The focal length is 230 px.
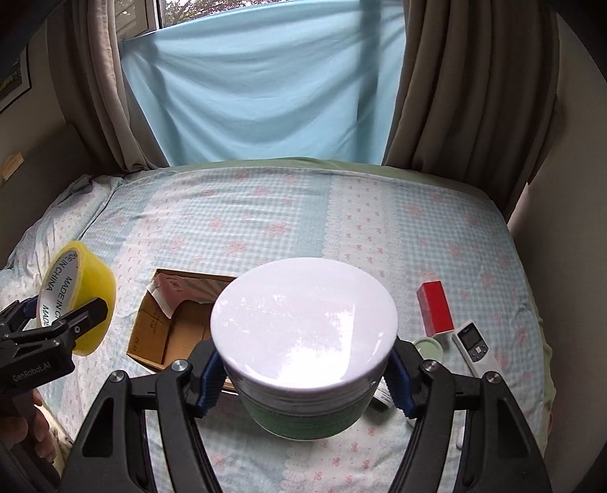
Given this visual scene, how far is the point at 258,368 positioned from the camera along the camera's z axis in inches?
2.45

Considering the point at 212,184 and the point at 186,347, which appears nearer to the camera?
the point at 186,347

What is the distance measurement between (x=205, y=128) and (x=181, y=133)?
0.479ft

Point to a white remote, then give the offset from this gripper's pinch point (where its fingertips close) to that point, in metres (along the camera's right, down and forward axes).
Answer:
(472, 345), offset (0.318, 0.126, 0.199)

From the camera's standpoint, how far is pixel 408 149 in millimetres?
672

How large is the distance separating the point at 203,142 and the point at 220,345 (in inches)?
45.16

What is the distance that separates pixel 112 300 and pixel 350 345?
18.5cm

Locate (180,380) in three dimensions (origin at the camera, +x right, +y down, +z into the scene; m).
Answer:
(-0.042, 0.041, 0.064)

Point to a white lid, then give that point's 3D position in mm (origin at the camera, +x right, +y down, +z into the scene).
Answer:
(304, 326), at (0, 22, 73)

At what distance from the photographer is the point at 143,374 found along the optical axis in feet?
1.111

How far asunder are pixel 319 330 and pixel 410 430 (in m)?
0.366

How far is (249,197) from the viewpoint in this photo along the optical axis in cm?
62.6

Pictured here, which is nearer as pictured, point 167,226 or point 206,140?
point 167,226

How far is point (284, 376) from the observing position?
6.0 cm

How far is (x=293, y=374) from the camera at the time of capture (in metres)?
0.061

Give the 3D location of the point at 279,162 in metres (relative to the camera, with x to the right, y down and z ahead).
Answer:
(-0.078, -0.322, 0.723)

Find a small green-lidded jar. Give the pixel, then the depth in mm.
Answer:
(429, 349), 323 mm

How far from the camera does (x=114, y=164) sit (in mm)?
772

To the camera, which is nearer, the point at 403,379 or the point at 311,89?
the point at 403,379

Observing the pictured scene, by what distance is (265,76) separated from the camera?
68.2cm

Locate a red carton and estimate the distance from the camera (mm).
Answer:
[436,307], 365 mm

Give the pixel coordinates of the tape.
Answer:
(76,288)
